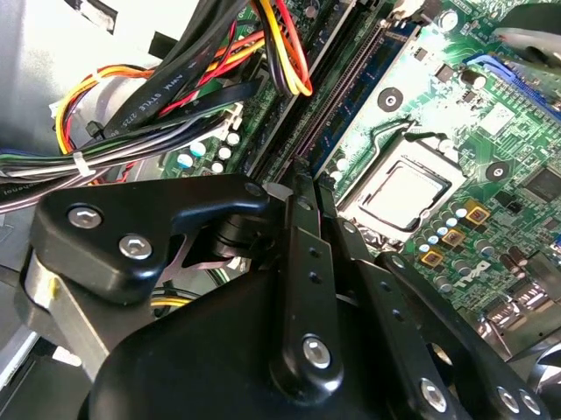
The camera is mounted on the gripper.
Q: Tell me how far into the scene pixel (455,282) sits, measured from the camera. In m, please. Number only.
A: 0.229
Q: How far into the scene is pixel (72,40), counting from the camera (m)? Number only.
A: 0.168
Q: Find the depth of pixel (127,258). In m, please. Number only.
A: 0.068
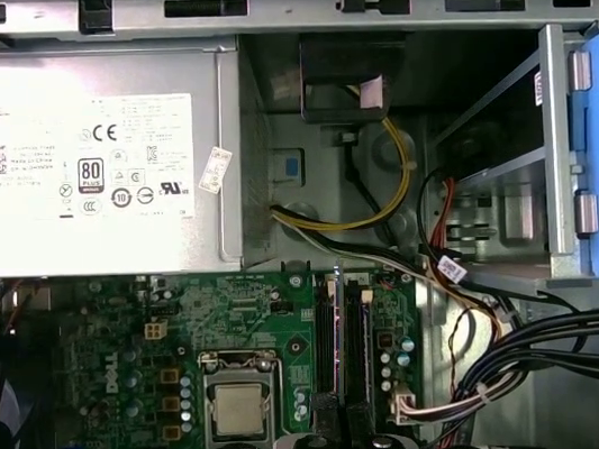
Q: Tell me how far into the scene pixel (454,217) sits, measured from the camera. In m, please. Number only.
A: 0.296
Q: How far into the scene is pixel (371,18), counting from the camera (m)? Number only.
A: 0.147
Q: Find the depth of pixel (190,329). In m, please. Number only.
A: 0.292
